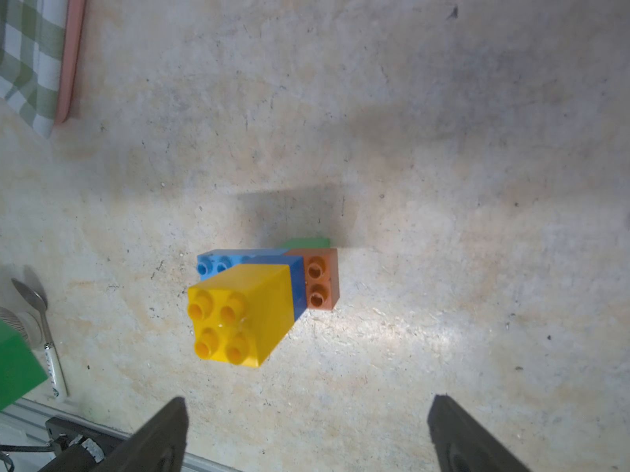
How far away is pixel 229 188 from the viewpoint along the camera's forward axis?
232mm

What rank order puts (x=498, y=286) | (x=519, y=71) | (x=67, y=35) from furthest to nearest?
(x=67, y=35), (x=498, y=286), (x=519, y=71)

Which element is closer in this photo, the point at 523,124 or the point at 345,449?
the point at 523,124

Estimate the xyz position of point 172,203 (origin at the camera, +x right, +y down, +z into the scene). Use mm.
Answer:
(-138, -29, 256)

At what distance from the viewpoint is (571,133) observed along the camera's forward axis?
0.15 m

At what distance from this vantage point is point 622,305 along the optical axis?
15.6 centimetres

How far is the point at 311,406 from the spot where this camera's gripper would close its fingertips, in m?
0.18

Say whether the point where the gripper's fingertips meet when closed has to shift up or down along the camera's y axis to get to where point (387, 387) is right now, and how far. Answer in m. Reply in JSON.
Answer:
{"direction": "down", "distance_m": 0.062}

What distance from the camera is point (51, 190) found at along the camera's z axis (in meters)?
0.32

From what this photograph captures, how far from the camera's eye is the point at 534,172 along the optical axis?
160mm

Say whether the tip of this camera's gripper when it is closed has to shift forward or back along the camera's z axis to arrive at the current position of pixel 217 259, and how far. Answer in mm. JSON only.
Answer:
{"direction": "forward", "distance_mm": 85}

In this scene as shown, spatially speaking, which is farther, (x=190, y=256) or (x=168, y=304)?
(x=168, y=304)

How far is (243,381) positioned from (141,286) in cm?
15.2

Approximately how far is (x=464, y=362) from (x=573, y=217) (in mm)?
111

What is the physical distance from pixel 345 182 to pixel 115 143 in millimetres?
236

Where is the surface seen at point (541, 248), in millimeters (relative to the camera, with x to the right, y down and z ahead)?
(141, 7, 165)

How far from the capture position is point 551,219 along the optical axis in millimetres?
161

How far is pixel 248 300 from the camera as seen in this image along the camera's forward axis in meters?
0.10

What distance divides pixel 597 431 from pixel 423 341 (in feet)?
0.39

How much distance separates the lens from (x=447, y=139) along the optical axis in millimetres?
172

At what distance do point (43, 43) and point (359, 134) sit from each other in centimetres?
27.6

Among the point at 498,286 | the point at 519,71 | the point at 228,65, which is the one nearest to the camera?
the point at 519,71

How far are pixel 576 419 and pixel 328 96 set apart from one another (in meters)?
0.27

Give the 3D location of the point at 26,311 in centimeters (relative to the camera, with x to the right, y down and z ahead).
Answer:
(-43.0, 10.5, 38.4)

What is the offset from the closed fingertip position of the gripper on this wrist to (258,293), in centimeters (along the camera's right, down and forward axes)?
(-2.4, -3.3, 1.8)

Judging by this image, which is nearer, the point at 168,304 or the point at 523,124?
the point at 523,124

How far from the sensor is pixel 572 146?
15.3 centimetres
